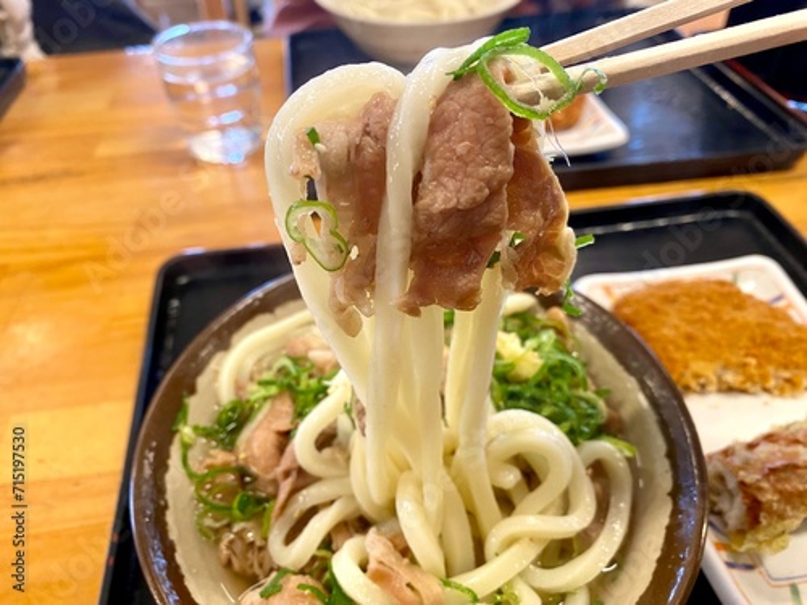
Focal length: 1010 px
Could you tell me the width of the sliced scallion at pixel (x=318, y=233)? 1.1 cm
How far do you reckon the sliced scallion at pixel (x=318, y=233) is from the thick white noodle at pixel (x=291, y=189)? 1.7 cm
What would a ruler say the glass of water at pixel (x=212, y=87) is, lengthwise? 9.1 cm
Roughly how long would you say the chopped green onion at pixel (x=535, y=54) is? 3.1 cm
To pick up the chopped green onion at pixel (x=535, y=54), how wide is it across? 2.0 cm
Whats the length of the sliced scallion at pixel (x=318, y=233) 2.0 cm
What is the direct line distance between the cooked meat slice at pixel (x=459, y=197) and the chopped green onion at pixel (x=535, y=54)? 3.9 cm
